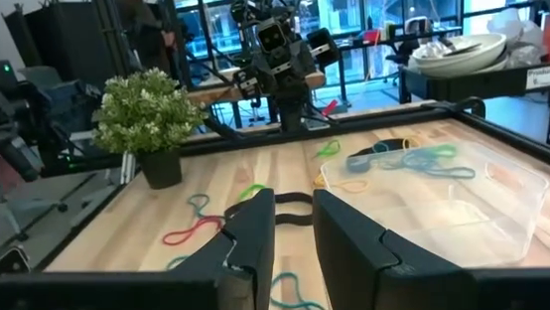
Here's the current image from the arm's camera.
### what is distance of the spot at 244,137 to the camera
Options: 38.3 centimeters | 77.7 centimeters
77.7 centimeters

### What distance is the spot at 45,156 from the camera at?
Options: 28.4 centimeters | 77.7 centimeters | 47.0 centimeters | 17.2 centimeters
77.7 centimeters

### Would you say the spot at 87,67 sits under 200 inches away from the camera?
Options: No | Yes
Yes

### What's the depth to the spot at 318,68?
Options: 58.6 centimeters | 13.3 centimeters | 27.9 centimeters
58.6 centimeters

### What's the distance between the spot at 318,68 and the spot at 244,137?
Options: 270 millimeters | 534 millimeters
270 millimeters

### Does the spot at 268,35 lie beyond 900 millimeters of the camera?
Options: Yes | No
No

